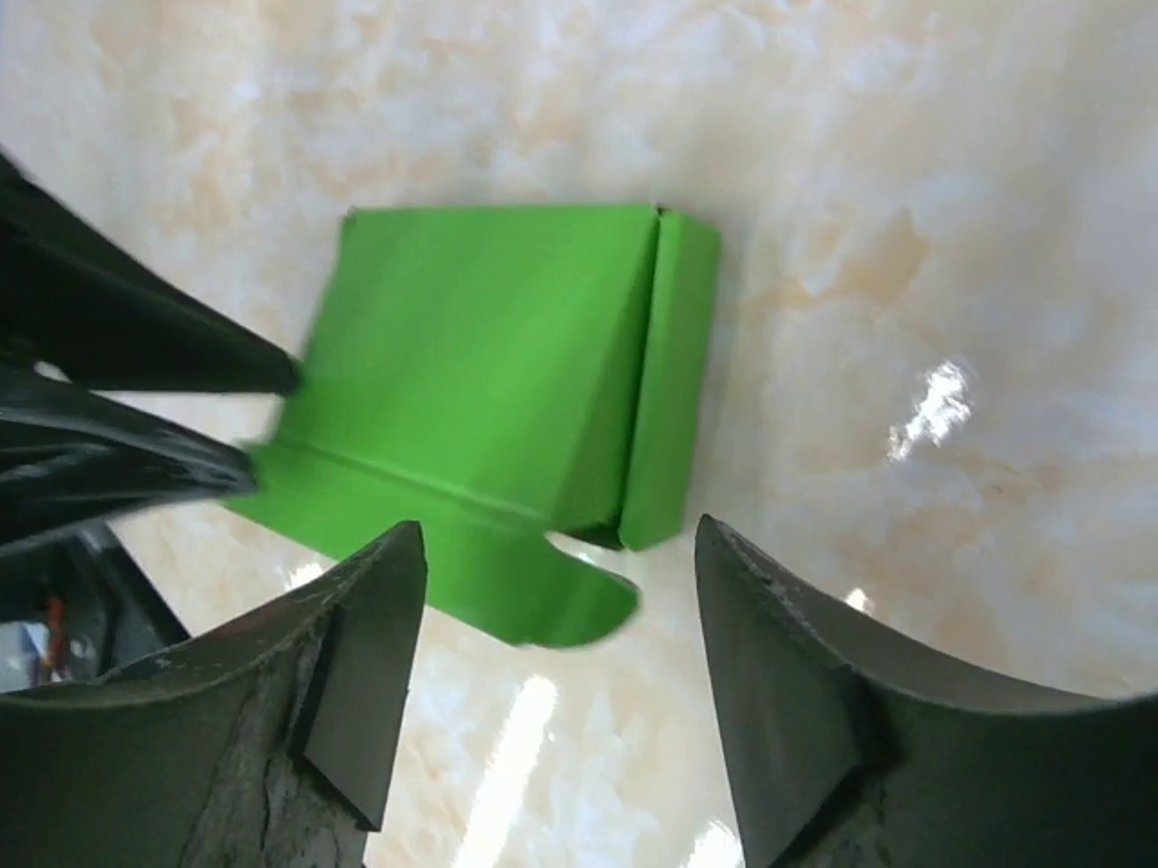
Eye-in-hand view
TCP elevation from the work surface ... 5 centimeters
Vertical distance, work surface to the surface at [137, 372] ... 8 centimeters
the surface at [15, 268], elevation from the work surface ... 11 centimeters
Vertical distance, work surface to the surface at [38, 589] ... 2 centimeters
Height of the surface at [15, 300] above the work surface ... 11 centimeters
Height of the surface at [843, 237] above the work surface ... 0 centimeters
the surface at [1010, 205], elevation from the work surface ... 0 centimeters
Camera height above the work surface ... 17 centimeters
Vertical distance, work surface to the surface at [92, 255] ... 10 centimeters
